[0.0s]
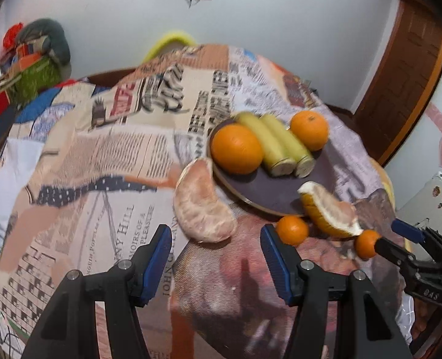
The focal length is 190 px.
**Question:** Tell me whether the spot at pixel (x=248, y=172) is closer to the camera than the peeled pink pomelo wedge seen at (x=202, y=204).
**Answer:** No.

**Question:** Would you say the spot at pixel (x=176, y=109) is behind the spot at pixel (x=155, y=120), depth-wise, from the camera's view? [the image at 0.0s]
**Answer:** Yes.

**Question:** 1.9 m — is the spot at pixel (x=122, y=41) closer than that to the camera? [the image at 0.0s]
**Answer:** Yes.

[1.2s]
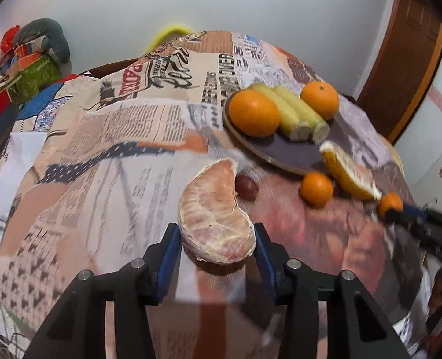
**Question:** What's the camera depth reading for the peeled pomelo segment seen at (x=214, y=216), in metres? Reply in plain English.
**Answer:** In camera coordinates, the peeled pomelo segment seen at (x=214, y=216) has a depth of 0.105 m.

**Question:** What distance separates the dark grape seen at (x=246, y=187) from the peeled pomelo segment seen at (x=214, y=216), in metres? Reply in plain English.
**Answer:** The dark grape seen at (x=246, y=187) and the peeled pomelo segment seen at (x=214, y=216) are 0.063 m apart.

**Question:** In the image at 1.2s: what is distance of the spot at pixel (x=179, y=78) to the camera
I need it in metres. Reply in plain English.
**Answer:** The camera sees the spot at pixel (x=179, y=78) at a depth of 0.358 m.

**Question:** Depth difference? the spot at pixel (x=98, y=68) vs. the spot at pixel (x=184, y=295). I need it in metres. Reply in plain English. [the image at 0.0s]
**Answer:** Along the optical axis, the spot at pixel (x=98, y=68) lies beyond the spot at pixel (x=184, y=295) by 0.934 m.

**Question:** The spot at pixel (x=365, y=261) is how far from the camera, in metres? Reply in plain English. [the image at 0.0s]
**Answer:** The depth of the spot at pixel (x=365, y=261) is 0.171 m.

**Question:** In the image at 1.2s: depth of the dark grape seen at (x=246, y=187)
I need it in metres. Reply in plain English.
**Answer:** The range from the camera to the dark grape seen at (x=246, y=187) is 0.161 m.

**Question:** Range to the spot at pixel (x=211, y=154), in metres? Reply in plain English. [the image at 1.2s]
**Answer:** The depth of the spot at pixel (x=211, y=154) is 0.197 m.

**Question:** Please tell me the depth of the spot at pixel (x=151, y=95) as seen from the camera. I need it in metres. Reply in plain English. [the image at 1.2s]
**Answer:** The photo places the spot at pixel (x=151, y=95) at a depth of 0.248 m.

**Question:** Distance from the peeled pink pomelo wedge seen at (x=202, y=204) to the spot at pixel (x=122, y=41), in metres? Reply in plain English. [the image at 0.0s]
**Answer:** In the real scene, the spot at pixel (x=122, y=41) and the peeled pink pomelo wedge seen at (x=202, y=204) are separated by 1.489 m, point to point.

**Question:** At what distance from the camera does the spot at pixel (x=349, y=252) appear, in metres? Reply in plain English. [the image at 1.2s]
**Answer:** The camera is separated from the spot at pixel (x=349, y=252) by 0.138 m.

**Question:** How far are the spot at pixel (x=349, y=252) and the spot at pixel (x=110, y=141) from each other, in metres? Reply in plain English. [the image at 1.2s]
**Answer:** The 3D distance between the spot at pixel (x=349, y=252) and the spot at pixel (x=110, y=141) comes to 0.283 m.

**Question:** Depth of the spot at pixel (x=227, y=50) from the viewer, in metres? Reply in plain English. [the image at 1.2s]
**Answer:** The camera sees the spot at pixel (x=227, y=50) at a depth of 0.468 m.

